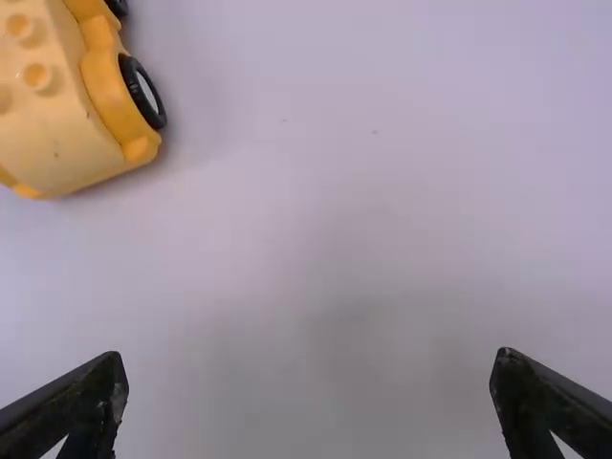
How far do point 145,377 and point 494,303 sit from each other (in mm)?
140

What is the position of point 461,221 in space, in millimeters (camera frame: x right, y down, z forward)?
(61, -5, 148)

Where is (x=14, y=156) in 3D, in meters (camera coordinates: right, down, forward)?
(-0.091, -0.024, 0.115)

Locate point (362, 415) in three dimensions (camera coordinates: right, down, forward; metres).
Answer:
(0.022, 0.071, 0.145)

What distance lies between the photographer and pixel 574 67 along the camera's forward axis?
15.1cm

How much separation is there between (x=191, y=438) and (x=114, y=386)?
0.229ft

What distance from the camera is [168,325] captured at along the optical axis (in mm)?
147

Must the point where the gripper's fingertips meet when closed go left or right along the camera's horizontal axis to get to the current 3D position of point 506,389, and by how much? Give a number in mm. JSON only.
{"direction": "right", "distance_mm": 46}

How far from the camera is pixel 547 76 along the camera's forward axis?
0.496 feet

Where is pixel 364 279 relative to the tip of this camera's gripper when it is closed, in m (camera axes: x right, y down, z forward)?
(0.022, -0.017, 0.053)

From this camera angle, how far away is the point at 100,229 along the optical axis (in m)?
0.149

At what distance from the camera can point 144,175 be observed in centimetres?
15.0

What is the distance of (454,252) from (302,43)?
0.104 m

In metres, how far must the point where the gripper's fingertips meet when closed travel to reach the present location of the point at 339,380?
0.057

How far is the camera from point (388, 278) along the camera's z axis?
148mm

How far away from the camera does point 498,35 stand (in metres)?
0.152

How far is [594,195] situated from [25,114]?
20.4cm

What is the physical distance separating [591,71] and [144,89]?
0.571ft

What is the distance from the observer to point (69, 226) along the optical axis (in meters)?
0.149

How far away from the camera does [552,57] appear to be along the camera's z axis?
0.497ft

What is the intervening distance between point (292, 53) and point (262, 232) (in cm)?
7.4

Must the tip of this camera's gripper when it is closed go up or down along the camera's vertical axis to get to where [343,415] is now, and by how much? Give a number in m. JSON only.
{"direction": "down", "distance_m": 0.036}
